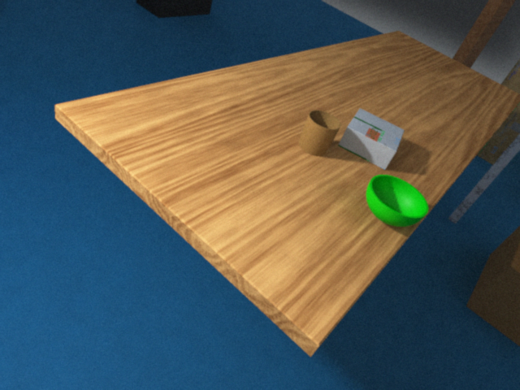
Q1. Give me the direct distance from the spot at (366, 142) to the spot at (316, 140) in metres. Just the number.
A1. 0.114

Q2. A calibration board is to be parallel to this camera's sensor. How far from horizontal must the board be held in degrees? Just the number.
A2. 51

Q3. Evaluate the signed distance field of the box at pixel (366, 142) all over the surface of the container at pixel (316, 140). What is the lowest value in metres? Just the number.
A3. 0.033

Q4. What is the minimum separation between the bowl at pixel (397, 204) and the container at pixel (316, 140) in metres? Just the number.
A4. 0.112

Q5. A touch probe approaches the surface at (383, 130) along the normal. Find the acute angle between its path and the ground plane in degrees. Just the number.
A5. 90

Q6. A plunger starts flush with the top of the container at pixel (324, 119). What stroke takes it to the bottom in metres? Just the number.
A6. 0.059

